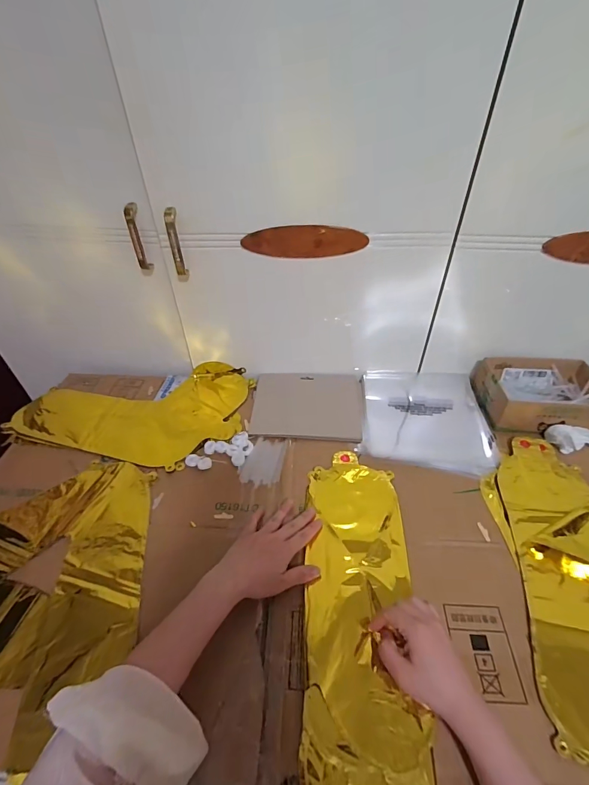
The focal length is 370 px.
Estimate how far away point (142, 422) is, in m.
0.68
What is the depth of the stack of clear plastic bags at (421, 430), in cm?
65.2
